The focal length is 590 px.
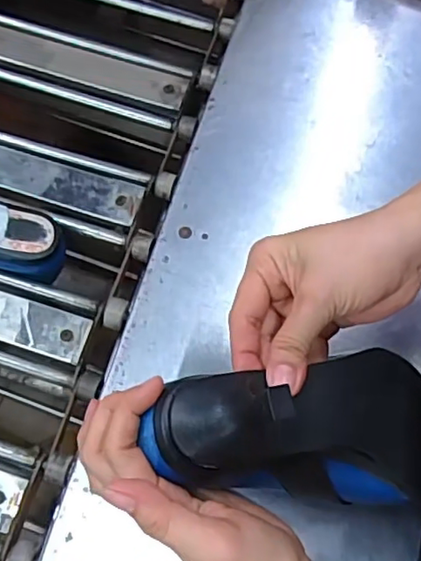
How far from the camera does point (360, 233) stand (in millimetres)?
319

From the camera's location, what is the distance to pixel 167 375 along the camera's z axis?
1.420 feet

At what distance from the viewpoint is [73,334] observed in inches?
18.63

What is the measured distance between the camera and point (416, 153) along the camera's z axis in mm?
540

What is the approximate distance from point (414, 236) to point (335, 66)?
0.315 metres

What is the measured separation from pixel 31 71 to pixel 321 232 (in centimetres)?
38.7

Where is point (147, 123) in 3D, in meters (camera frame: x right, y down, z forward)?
(-0.063, -0.156, 0.581)

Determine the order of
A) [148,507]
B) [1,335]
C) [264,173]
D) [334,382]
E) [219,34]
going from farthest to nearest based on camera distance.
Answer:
[219,34], [264,173], [1,335], [334,382], [148,507]

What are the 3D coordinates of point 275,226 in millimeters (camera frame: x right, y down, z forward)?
(54, -45, 496)

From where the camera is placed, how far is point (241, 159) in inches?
20.47

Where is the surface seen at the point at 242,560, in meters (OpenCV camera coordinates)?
(0.014, 0.125, 0.261)

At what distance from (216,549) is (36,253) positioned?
0.302m

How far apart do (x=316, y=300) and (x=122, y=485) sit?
0.439 ft

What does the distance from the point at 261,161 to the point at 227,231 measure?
0.079m

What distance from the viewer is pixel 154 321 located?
45.0cm

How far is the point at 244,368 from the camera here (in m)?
0.318

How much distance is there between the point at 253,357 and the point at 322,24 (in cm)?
41.0

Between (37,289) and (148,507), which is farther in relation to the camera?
(37,289)

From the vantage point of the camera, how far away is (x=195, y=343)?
17.56 inches

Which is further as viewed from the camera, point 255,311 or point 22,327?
point 22,327

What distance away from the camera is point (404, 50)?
58.5 cm

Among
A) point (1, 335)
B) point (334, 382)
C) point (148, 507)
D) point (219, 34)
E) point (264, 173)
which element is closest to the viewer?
point (148, 507)

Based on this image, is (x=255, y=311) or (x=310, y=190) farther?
(x=310, y=190)
